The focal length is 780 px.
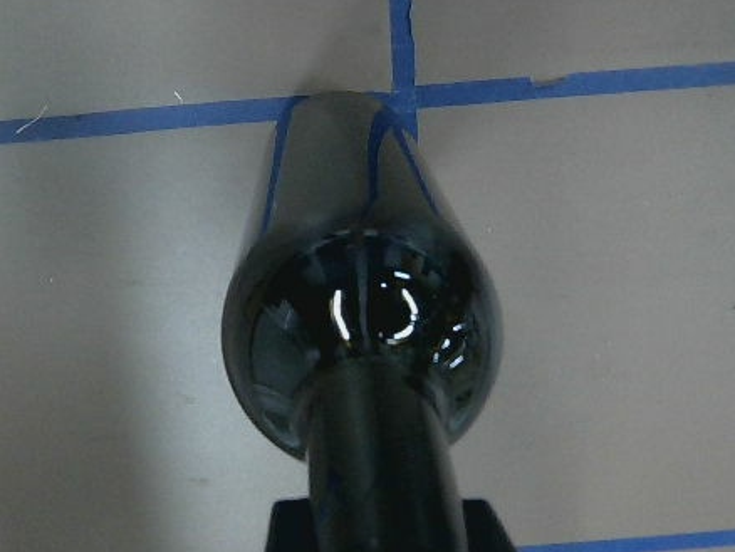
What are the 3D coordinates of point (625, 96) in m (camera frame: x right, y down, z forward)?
(0.112, -0.079, 0.343)

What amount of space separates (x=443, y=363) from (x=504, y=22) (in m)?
0.20

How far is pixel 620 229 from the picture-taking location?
1.187 ft

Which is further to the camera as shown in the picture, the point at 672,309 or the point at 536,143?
the point at 672,309

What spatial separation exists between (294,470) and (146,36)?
0.717ft

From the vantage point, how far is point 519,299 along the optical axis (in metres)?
0.37

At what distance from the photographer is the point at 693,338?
0.38m

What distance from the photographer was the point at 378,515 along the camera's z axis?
0.13 m

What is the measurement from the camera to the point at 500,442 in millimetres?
393

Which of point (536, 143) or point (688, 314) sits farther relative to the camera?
point (688, 314)

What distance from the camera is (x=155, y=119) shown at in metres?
0.33

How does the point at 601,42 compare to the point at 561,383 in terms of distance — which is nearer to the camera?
the point at 601,42

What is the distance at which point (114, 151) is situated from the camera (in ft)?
1.10

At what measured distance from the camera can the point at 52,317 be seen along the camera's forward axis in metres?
0.36

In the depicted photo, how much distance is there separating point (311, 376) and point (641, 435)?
273mm

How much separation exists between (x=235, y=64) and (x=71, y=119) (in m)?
0.08

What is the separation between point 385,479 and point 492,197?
0.23 meters

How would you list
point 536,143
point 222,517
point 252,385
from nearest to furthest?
point 252,385, point 536,143, point 222,517

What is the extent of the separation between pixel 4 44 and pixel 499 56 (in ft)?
0.69

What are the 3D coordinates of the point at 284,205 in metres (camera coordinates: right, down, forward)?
(-0.023, -0.019, 0.211)

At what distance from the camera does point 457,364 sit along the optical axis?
0.18 metres

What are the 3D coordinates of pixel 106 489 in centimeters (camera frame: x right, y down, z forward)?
(-13.2, 10.8, 38.8)

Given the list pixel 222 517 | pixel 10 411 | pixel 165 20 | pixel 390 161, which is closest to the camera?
pixel 390 161
